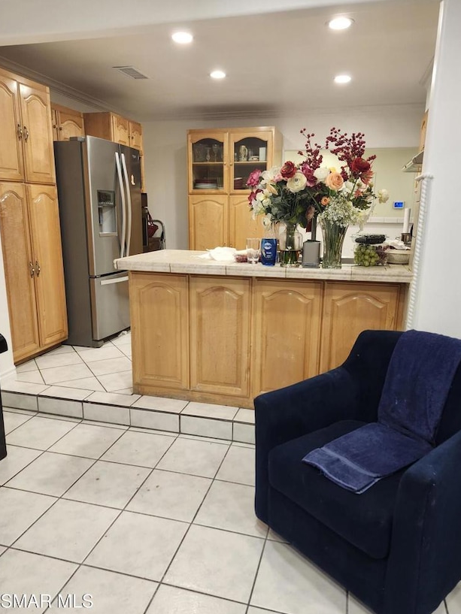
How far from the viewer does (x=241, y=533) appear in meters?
1.87

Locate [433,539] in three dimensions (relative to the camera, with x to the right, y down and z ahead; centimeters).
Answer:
(61, 70, 132)

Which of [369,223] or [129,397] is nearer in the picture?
[129,397]

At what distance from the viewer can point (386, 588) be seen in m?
1.39

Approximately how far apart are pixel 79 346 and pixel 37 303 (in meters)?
0.62

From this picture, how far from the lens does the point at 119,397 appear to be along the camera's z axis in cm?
291

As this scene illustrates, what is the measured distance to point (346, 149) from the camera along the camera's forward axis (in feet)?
7.75

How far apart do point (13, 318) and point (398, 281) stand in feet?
9.01

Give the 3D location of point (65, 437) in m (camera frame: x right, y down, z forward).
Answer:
(-1.01, 0.80, 2.67)

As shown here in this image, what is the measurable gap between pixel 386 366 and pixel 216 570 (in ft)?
3.63

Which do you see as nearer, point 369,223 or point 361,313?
point 361,313

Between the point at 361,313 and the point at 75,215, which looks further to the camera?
the point at 75,215

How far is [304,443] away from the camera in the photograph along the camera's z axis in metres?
1.76

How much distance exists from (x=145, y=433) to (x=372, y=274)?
1653mm

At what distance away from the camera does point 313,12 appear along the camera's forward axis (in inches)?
88.6

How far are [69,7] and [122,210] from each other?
1764 millimetres

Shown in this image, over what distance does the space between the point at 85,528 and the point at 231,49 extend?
11.1ft

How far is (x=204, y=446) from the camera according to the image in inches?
102

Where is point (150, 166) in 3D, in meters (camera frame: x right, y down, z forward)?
(-1.09, -1.93, 6.00)

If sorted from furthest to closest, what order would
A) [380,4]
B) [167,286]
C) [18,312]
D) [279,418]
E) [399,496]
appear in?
1. [18,312]
2. [167,286]
3. [380,4]
4. [279,418]
5. [399,496]

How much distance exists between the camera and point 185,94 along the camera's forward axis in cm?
477

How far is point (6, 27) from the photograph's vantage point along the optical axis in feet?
8.56

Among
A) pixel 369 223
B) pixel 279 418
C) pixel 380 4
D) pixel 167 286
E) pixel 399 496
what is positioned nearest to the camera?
pixel 399 496
